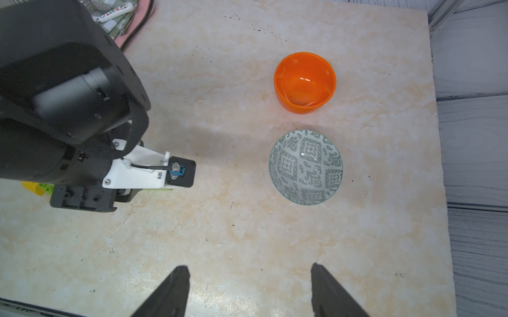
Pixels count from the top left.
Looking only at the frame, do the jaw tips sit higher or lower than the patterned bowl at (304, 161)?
Lower.
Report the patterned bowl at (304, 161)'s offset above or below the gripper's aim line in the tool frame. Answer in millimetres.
43 millimeters down.
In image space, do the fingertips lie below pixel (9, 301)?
No.
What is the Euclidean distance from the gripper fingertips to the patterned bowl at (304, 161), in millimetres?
247 millimeters.
